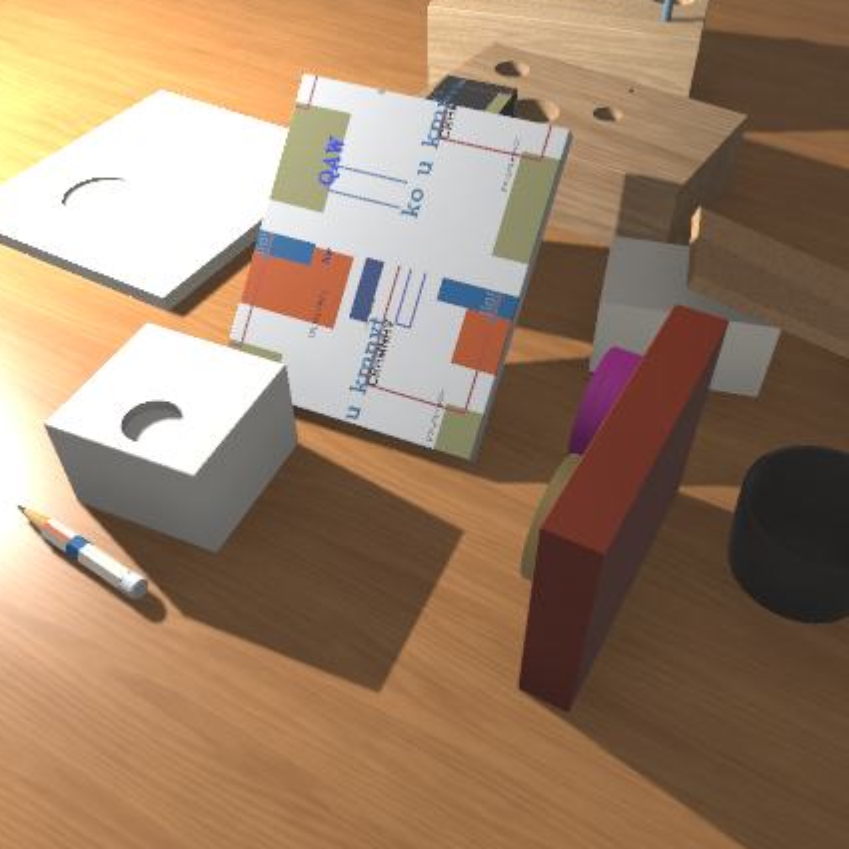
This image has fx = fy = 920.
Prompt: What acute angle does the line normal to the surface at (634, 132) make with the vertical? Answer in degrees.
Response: 0

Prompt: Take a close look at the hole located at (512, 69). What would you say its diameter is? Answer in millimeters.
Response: 25

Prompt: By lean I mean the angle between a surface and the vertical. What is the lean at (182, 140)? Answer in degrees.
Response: 90

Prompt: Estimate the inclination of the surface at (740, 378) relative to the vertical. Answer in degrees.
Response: 0

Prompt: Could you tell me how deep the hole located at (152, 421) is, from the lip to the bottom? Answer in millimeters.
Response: 6

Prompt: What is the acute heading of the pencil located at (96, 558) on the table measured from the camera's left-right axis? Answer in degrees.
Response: 36

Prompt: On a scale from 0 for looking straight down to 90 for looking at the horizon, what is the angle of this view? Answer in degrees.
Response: 45

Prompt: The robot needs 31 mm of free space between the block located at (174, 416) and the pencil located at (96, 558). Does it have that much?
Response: No

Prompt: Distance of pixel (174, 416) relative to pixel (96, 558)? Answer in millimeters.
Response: 74

